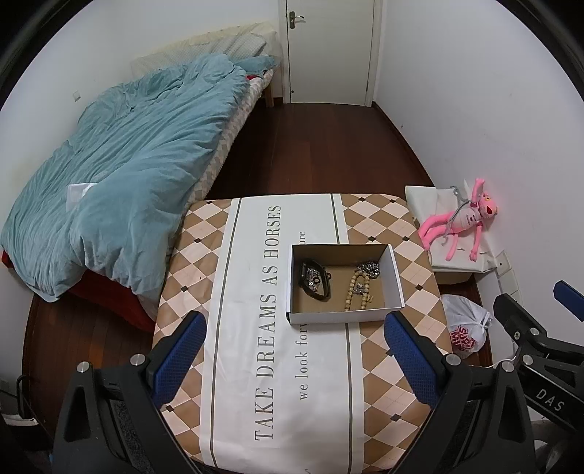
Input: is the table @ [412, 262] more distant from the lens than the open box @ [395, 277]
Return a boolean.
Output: True
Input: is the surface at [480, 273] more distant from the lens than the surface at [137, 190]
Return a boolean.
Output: True
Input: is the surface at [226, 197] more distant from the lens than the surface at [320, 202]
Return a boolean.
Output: True
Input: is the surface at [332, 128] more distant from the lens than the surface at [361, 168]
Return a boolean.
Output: True
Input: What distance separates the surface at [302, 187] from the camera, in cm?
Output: 120.0cm.
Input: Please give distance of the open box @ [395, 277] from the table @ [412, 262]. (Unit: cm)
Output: 12.3cm.
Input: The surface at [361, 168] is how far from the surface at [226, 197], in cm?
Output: 83.0cm.
